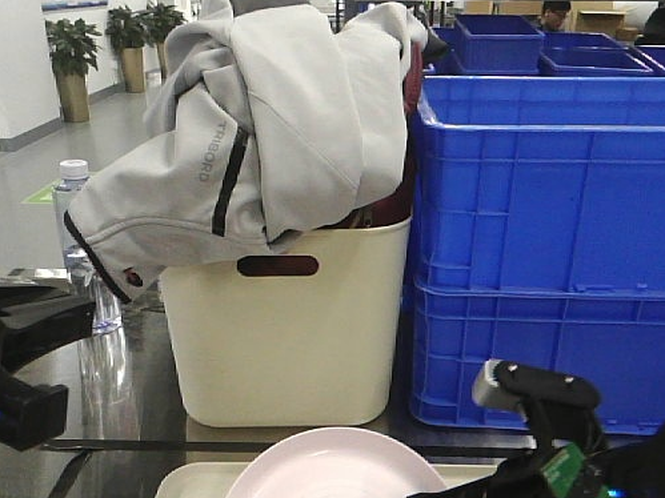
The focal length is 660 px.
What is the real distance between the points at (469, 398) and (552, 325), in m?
0.116
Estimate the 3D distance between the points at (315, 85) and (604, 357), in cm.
39.9
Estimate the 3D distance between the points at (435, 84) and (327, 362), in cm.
41.8
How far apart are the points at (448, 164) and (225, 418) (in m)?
0.344
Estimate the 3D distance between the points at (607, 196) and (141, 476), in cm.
51.7
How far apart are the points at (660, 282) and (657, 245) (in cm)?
3.8
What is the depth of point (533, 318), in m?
0.649
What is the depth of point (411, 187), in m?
0.638
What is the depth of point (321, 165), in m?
0.501
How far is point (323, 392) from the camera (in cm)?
67.8
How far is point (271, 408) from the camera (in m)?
0.685
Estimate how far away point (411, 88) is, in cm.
65.7
